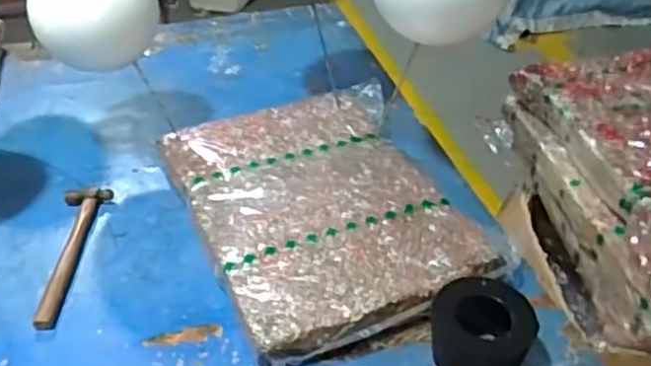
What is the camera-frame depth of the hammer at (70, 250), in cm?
95.1
